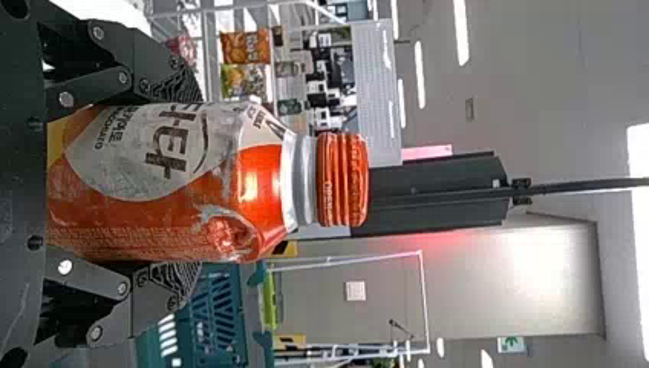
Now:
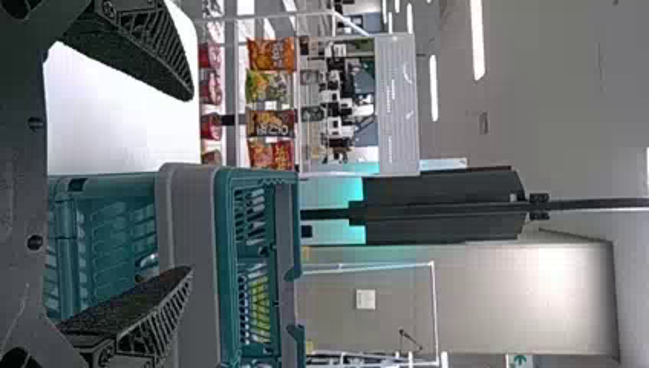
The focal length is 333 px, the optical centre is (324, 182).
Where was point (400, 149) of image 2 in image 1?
[382, 139]
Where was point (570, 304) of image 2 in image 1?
[557, 285]
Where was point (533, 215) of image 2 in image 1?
[516, 200]
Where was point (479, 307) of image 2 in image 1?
[469, 293]
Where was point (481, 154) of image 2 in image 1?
[468, 140]
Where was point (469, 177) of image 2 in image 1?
[451, 164]
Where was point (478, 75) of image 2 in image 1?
[462, 61]
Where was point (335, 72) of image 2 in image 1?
[321, 63]
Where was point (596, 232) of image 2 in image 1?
[581, 213]
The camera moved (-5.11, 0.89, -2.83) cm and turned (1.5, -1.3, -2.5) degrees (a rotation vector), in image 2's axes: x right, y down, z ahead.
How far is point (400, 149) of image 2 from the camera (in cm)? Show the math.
Same point in image 1: (382, 139)
Lens distortion: small
Without the rotation = (382, 139) rotated by (-1.5, 1.3, 2.5) degrees = (391, 150)
Shift in x = 391 - 400 = -9 px, too small to triangulate
Estimated depth ≈ 161.9 cm
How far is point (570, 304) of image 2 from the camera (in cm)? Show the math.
Same point in image 1: (557, 285)
Lens distortion: small
Without the rotation = (557, 285) rotated by (-1.5, 1.3, 2.5) degrees = (566, 307)
Shift in x = 566 - 570 = -4 px, too small to triangulate
Estimated depth ≈ 205.8 cm
